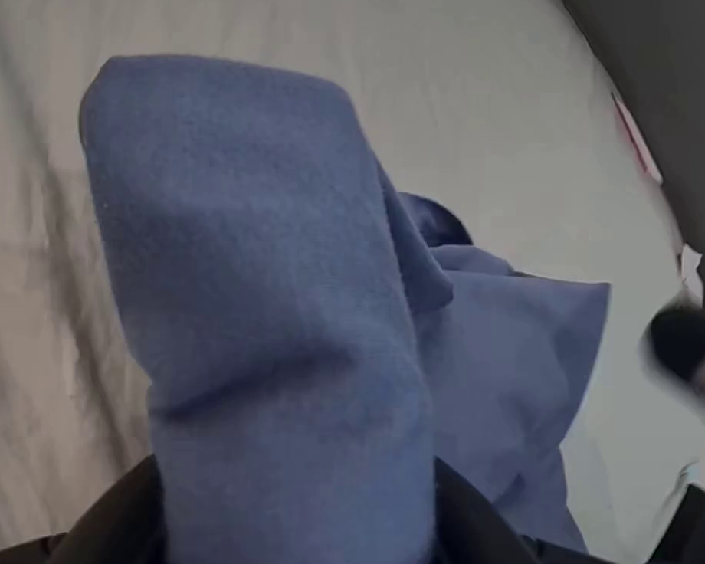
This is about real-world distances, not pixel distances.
the point at 543,189 distance from the point at 654,229 = 43.3 centimetres
the point at 460,186 camera range = 26.8 centimetres
depth margin the point at 654,229 over the point at 540,205 = 28.0 centimetres
distance from camera to the point at 635,149 = 72.1 centimetres
depth at the point at 634,143 = 73.2 centimetres
the point at 543,189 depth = 34.7 centimetres
